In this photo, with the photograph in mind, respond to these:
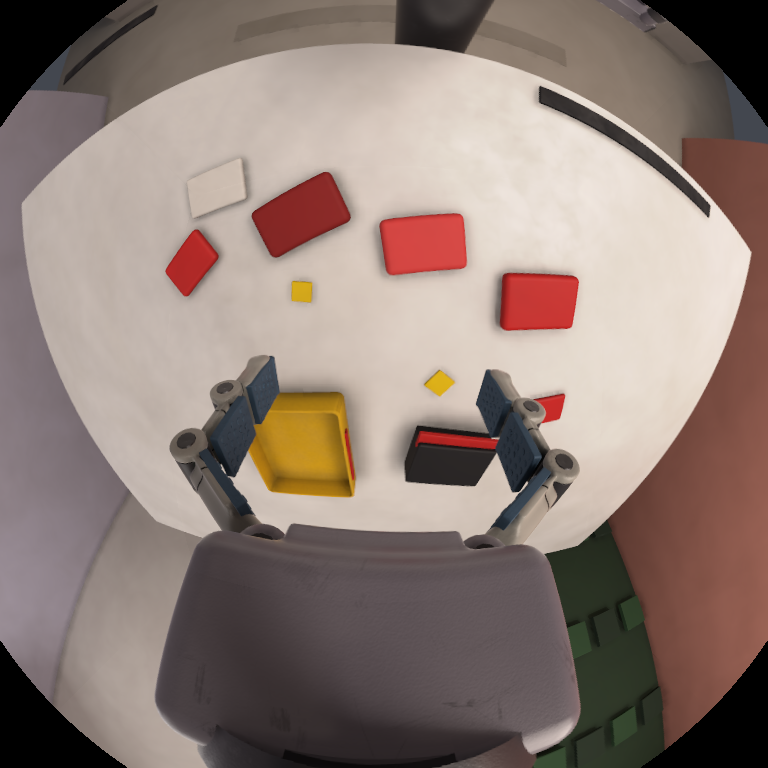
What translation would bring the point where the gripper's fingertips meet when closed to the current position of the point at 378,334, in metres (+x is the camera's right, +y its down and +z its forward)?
(-0.005, -0.065, 0.233)

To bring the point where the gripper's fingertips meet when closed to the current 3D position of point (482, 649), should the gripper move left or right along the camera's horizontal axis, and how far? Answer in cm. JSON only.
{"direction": "right", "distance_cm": 1.8}

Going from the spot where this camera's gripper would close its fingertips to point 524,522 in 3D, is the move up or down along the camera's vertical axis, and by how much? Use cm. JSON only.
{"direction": "down", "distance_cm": 4.3}

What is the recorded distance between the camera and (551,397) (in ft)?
1.377

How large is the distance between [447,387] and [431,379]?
0.030m

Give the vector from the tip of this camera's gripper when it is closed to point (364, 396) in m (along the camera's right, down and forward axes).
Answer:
(-0.028, 0.022, 0.291)

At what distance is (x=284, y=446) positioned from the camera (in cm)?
48.8

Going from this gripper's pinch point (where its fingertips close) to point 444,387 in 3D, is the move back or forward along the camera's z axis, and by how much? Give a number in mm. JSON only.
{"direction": "forward", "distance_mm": 274}

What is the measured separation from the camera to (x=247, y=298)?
341mm

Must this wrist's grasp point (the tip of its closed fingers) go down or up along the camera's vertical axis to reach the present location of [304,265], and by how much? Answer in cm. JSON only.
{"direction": "up", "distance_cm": 14.7}

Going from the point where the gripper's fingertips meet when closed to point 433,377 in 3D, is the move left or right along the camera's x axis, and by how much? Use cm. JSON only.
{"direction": "right", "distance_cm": 7.5}

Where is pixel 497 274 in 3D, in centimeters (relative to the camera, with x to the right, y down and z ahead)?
(14.7, -14.2, 32.1)

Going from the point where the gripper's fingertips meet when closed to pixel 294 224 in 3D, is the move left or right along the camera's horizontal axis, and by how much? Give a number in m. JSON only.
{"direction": "left", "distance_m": 0.101}

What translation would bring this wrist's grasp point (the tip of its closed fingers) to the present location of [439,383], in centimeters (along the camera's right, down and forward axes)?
(8.5, 0.2, 27.0)

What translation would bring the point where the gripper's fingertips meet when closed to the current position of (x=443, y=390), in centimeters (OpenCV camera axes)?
(9.3, 1.2, 27.7)

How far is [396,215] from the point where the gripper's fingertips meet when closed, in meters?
0.244

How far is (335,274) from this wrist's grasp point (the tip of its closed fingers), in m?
0.238

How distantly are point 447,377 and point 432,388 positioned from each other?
29 mm

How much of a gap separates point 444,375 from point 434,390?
30 millimetres

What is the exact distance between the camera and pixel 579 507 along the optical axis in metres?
0.671
